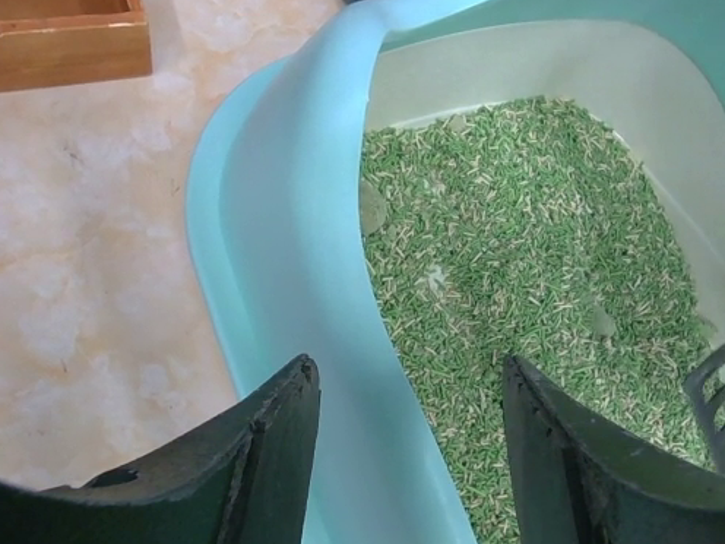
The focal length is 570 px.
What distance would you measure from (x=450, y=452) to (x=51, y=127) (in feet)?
0.89

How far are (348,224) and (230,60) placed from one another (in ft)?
0.73

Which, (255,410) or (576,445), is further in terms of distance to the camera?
(255,410)

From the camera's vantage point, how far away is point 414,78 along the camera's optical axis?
30.5 centimetres

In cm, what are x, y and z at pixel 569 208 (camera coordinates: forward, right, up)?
(36.3, 13.4, 4.1)

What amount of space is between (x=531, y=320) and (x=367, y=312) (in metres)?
0.20

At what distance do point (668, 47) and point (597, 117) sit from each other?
0.07 meters

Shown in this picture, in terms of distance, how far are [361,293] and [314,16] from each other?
0.26 meters

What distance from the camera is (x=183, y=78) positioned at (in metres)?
0.34

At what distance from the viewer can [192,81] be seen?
0.34m

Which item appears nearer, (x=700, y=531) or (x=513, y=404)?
(x=700, y=531)

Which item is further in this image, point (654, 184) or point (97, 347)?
point (654, 184)

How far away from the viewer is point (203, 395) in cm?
29.7

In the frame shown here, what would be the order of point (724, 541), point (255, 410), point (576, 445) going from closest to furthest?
point (724, 541), point (576, 445), point (255, 410)

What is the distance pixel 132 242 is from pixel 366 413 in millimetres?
192

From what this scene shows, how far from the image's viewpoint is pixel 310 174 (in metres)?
0.16

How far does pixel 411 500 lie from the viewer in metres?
0.16

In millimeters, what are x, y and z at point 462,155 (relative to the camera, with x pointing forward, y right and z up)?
(362, 64, 74)

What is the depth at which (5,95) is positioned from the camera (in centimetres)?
30.8

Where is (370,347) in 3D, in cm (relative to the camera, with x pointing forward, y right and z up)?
(16.6, 0.3, -2.2)

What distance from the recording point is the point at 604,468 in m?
0.07

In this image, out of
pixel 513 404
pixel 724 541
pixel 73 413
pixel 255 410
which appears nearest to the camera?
pixel 724 541

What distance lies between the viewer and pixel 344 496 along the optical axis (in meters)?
0.19
